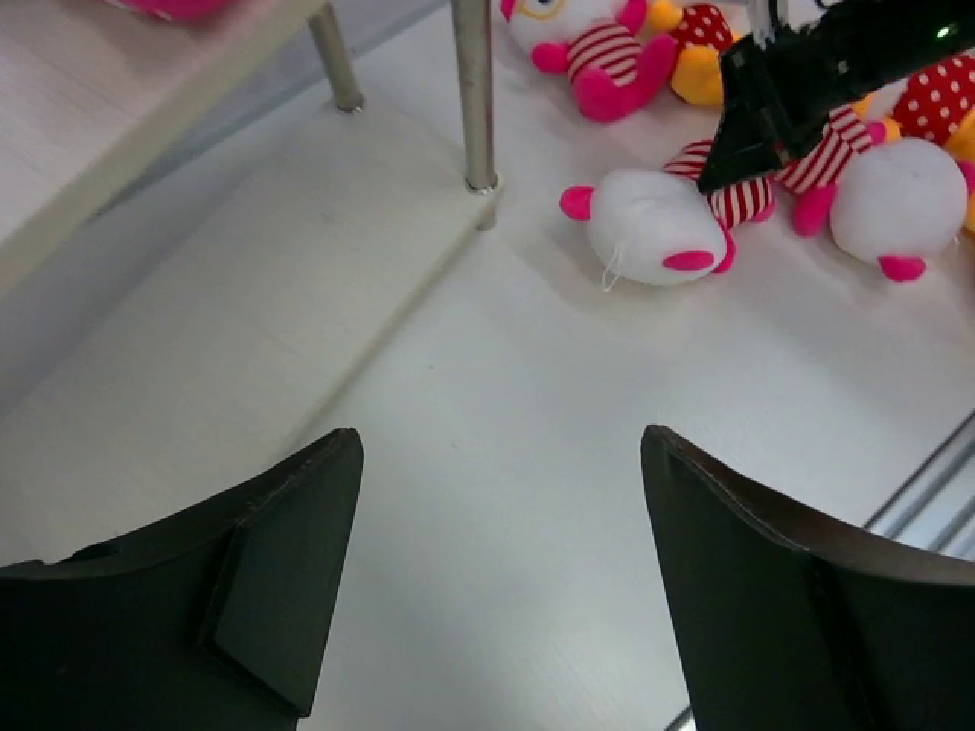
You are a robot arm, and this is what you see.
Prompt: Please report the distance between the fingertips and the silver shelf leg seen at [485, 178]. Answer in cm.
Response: I estimate 41.4 cm.

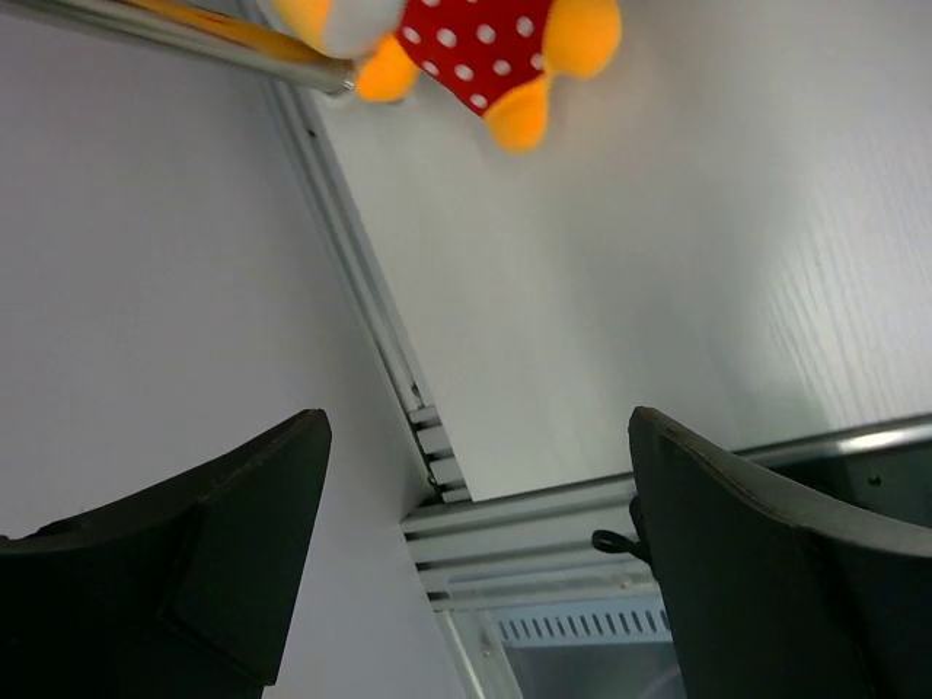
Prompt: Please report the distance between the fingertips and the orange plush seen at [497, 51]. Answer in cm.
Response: I estimate 23.0 cm.

